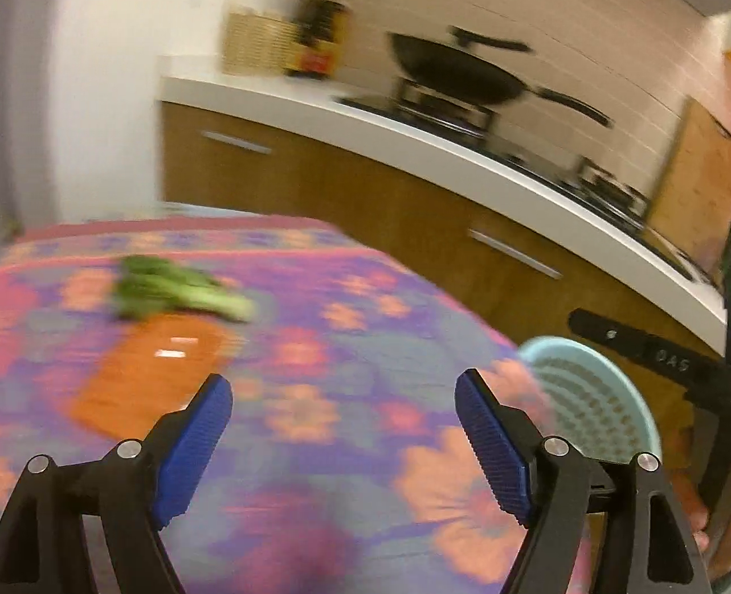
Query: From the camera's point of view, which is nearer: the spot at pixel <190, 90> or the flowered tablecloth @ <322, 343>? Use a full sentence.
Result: Of the spot at pixel <190, 90> and the flowered tablecloth @ <322, 343>, the lower depth value goes to the flowered tablecloth @ <322, 343>.
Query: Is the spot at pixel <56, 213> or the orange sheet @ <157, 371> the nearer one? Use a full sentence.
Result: In the comparison between the spot at pixel <56, 213> and the orange sheet @ <157, 371>, the closer to the camera is the orange sheet @ <157, 371>.
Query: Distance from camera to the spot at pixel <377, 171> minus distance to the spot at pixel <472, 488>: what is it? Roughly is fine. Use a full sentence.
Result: Measured from the camera, the spot at pixel <377, 171> sits behind the spot at pixel <472, 488> by 28 cm.
